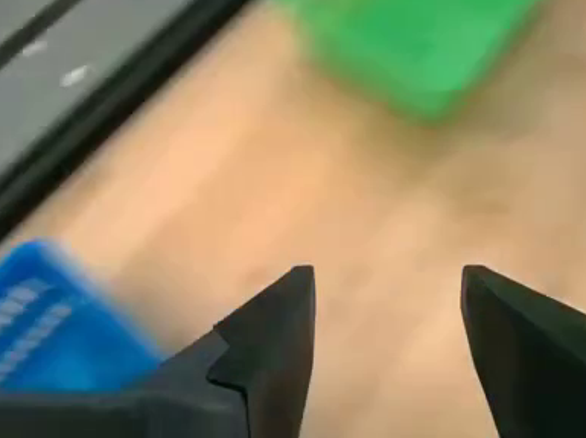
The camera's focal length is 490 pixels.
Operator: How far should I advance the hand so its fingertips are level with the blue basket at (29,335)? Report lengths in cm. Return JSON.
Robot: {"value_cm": 10.1}
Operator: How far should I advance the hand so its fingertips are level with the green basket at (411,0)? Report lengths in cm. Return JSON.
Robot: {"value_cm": 24.5}
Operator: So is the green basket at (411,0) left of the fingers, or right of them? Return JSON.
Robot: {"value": "right"}
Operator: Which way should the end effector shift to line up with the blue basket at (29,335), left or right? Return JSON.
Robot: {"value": "left"}
